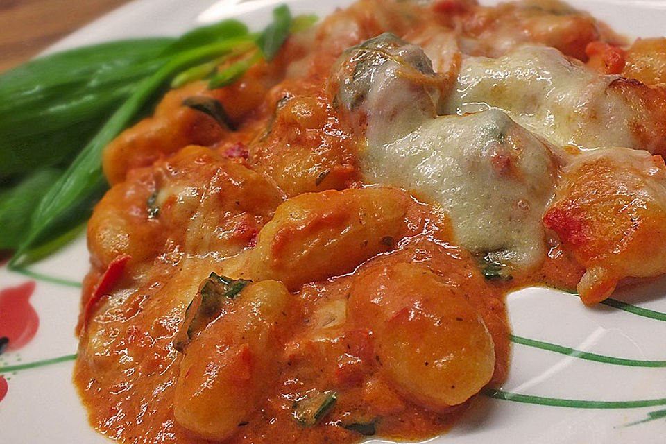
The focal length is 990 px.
Which has the larger depth value, the green stem near (x=91, y=155) or the green herb flake near (x=207, y=306)? -> the green stem
I need the length of the green herb flake near (x=207, y=306). -> ~1.7 centimeters
Give me the width of the small gnocchi dumpling near (x=229, y=354), please. -> ~1.9 centimeters
If you measured from the camera, would the small gnocchi dumpling near (x=229, y=354) or the bell pepper strip near (x=103, y=288) be closer? -> the small gnocchi dumpling
